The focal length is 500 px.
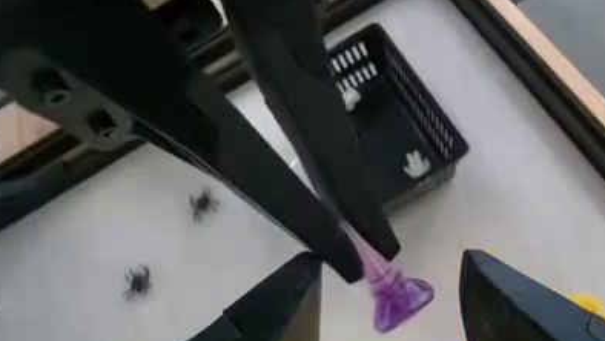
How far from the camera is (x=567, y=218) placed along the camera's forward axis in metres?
0.344

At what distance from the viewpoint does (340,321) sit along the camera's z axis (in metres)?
0.376

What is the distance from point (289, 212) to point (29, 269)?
1.704 ft

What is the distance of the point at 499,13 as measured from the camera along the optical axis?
43.4cm

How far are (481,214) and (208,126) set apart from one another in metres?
0.316

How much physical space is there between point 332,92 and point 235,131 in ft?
0.067

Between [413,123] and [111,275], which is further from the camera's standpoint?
[111,275]

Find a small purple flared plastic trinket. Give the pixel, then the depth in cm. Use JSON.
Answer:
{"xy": [400, 298], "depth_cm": 9.5}

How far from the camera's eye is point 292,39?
100 millimetres

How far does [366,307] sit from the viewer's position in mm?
373

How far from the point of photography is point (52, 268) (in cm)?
51.9

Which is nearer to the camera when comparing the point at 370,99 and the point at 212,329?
the point at 212,329

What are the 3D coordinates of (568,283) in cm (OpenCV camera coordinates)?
(18.4, 7.8, 32.3)

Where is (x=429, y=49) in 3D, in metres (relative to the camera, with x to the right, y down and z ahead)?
(0.119, -0.113, 0.463)

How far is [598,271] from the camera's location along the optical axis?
31.9 centimetres

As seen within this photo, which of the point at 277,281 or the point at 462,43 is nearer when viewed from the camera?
the point at 277,281

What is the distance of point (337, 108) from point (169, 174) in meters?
0.439

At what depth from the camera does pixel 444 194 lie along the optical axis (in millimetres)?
391
